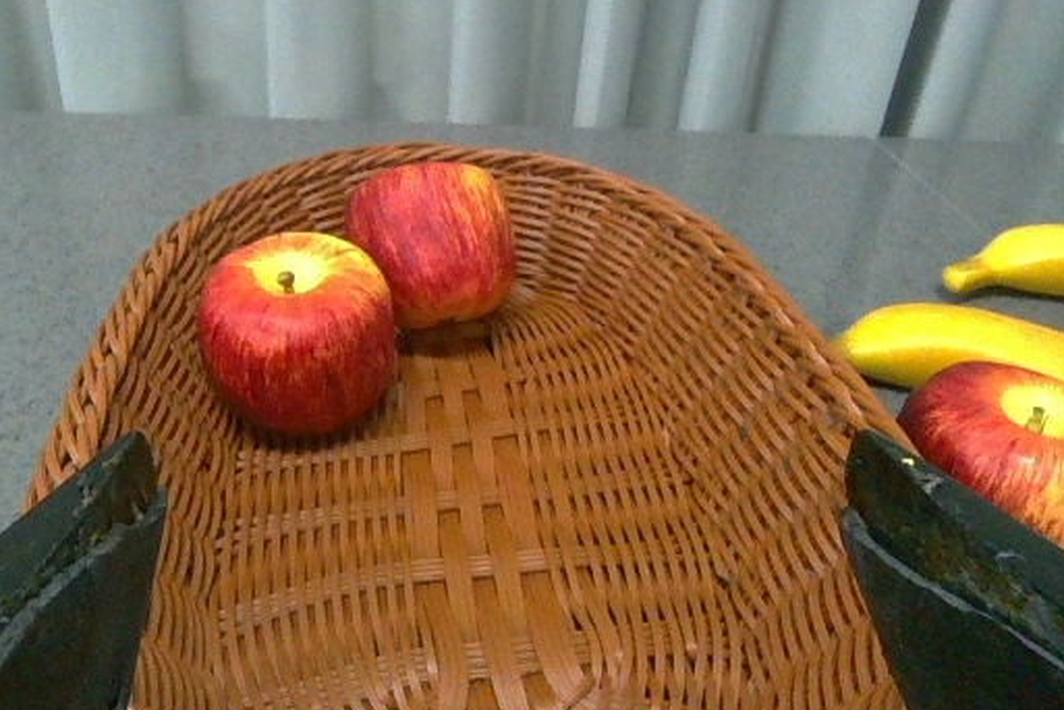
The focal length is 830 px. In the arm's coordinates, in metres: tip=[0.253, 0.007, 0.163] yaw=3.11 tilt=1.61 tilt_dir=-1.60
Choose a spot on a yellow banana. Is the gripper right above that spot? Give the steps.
Yellow banana: at (1029, 258)
Where the gripper would land: below the picture
Error right in the picture ≈ 0.309 m
Error up in the picture ≈ 0.293 m
Picture right, in the arm's axes = (cos(yaw), sin(yaw)) = (cos(3.11), sin(3.11)) = (-1.000, 0.032)
Picture up, in the arm's axes = (-sin(yaw), cos(yaw)) = (-0.032, -1.000)
Move = error right × picture right + error up × picture up = 0.309 × (-1.000, 0.032) + 0.293 × (-0.032, -1.000) = (-0.318, -0.283) m
Target = tip + move = (0.253, 0.007) + (-0.318, -0.283) = (-0.065, -0.276) m
Distance to move = √((-0.318)² + (-0.283)²) = 0.426 m
Lined up (within 0.02 m)? 0.426 ≥ 0.02, so no
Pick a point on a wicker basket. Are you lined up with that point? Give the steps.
Wicker basket: at (569, 549)
Where the gripper would land: below the picture
Error right in the picture ≈ 0.045 m
Error up in the picture ≈ 0.115 m
Picture right, in the arm's axes = (cos(yaw), sin(yaw)) = (cos(3.11), sin(3.11)) = (-1.000, 0.032)
Picture up, in the arm's axes = (-sin(yaw), cos(yaw)) = (-0.032, -1.000)
Move = error right × picture right + error up × picture up = 0.045 × (-1.000, 0.032) + 0.115 × (-0.032, -1.000) = (-0.049, -0.114) m
Target = tip + move = (0.253, 0.007) + (-0.049, -0.114) = (0.204, -0.107) m
Distance to move = √((-0.049)² + (-0.114)²) = 0.124 m
Lined up (within 0.02 m)? 0.124 ≥ 0.02, so no
